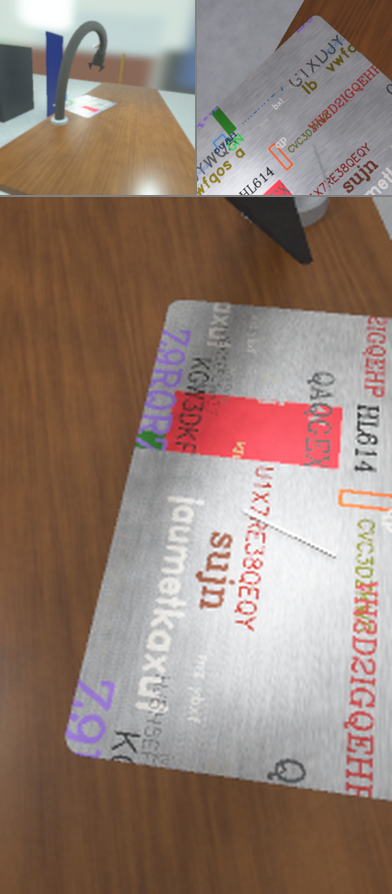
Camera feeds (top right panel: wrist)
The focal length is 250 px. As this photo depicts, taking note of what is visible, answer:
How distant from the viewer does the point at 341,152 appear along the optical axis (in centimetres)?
40.1

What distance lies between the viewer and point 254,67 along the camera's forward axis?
1.107 metres

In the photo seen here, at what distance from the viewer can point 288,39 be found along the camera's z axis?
0.444 meters

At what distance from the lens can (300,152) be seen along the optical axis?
409mm

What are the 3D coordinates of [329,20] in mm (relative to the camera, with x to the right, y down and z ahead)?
(62, -135, 441)

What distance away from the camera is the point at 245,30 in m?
1.143

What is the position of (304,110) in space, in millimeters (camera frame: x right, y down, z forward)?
(17, 22, 419)

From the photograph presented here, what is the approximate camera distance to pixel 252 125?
16.77 inches

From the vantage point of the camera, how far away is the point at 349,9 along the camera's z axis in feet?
1.442

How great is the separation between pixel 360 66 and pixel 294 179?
217mm

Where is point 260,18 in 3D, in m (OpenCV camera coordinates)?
(-0.157, -0.364, 1.143)

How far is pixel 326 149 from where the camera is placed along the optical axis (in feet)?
1.326

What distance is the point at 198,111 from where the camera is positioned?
3.629 feet
